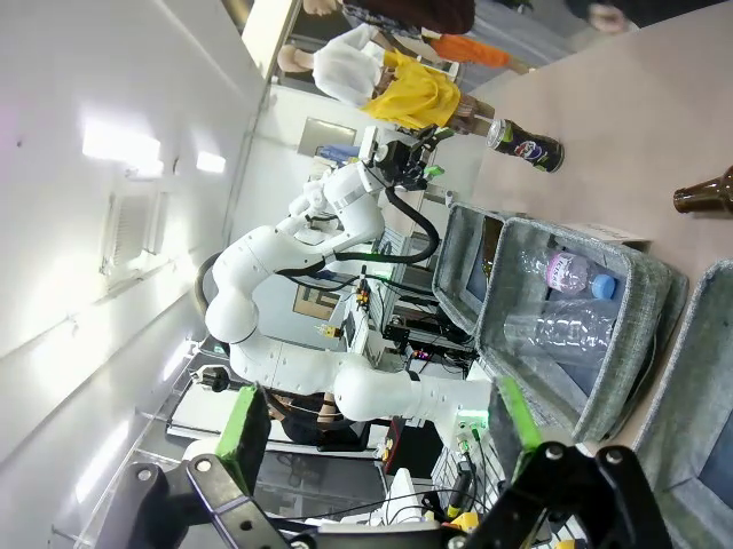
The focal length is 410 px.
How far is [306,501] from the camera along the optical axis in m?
3.348

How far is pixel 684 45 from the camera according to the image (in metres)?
0.360

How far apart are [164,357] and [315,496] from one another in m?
2.139

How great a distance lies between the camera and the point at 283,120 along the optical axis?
5341 millimetres

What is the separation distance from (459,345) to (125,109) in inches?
106.18

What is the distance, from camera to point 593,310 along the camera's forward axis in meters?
0.496

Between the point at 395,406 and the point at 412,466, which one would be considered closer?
the point at 395,406

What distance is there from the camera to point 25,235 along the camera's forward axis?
161.2 centimetres

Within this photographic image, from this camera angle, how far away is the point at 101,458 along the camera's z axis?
2694 mm

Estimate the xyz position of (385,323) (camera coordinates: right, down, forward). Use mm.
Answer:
(109, 247, 2479)

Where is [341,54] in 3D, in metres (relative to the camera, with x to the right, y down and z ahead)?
(-0.150, -1.341, 2.185)

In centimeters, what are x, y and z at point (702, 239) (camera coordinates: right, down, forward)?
(35.8, -4.5, 33.7)

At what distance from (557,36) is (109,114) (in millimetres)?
2653

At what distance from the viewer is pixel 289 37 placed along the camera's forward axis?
5.262 meters

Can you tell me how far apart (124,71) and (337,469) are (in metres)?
3.818

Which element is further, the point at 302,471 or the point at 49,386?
the point at 302,471

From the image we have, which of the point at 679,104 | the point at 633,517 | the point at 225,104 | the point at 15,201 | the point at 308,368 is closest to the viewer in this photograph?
the point at 633,517

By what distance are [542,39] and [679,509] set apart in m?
2.083

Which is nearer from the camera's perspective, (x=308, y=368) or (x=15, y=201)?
(x=308, y=368)

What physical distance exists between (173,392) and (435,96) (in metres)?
3.869

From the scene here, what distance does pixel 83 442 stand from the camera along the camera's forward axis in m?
2.409

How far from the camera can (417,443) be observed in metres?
2.273

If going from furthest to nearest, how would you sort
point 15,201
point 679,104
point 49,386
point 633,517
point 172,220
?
point 172,220
point 49,386
point 15,201
point 679,104
point 633,517
